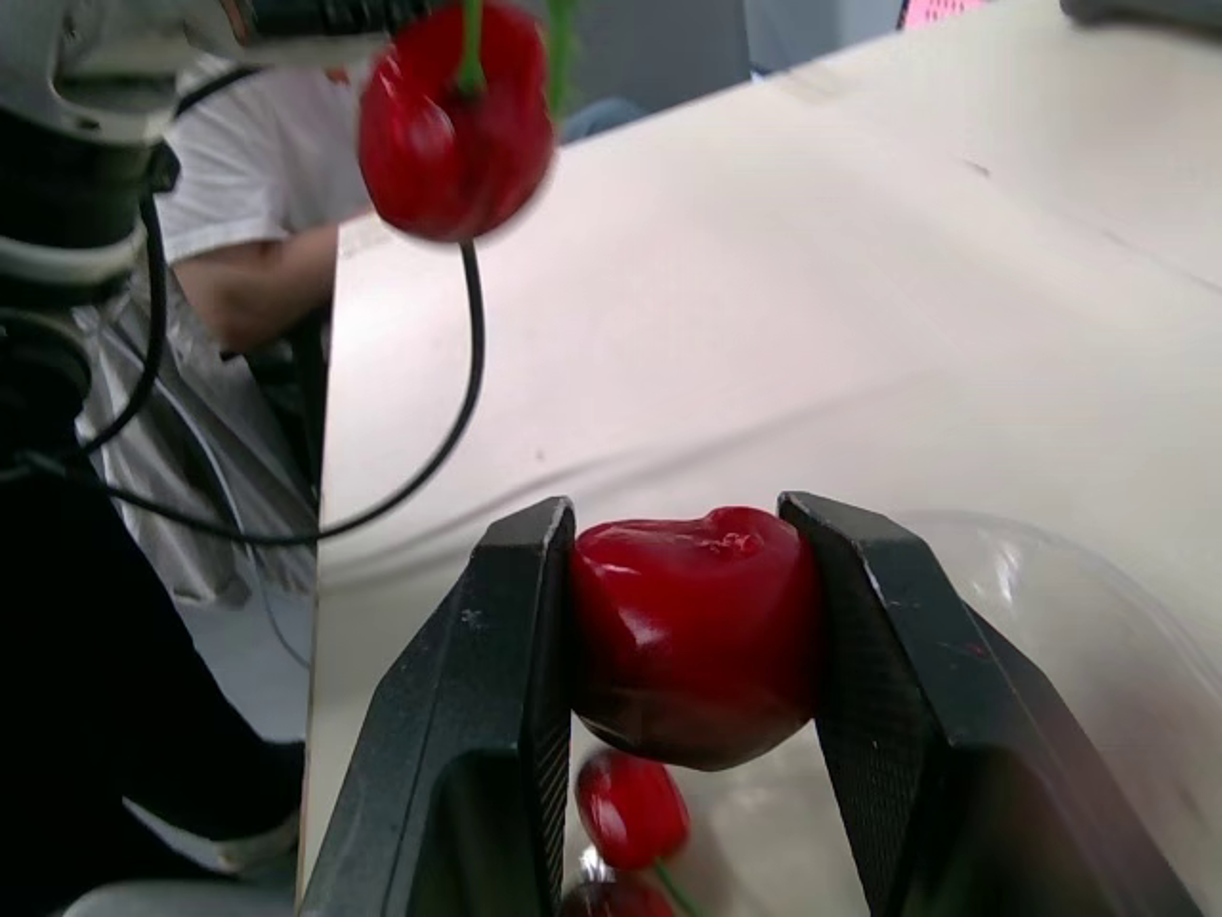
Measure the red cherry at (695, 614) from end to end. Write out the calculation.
True size ≈ 2.7 cm
Edge pixels: (694, 520), (698, 769)
Size in the image = √((698 - 694)² + (769 - 520)²) = 249 px
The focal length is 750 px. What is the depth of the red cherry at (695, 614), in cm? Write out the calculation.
Depth = focal length × true size / size in the image = 750 × 2.7 / 249 = 8.1 cm
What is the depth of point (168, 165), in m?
0.239
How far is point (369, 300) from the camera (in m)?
0.494
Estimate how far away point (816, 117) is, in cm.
53.0
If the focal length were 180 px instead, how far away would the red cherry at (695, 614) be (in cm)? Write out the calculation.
Depth = focal length × true size / size in the image = 180 × 2.7 / 249 = 2.0 cm
